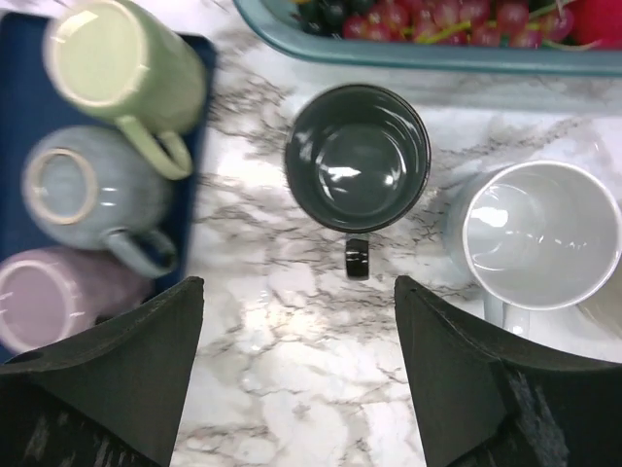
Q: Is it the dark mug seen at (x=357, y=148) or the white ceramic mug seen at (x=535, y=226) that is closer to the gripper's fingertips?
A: The dark mug.
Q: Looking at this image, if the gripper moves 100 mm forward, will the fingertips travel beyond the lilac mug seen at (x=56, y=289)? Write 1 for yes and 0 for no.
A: 1
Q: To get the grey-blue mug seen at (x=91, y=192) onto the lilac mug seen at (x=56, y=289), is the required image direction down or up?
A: Down.
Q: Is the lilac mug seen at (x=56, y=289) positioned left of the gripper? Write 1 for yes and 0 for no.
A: 1
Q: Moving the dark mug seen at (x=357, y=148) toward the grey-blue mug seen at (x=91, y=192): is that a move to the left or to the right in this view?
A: Left.
